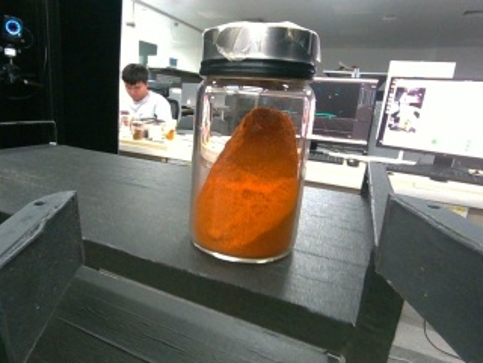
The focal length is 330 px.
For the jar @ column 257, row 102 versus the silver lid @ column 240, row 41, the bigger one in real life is the jar.
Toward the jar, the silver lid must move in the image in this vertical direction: down.
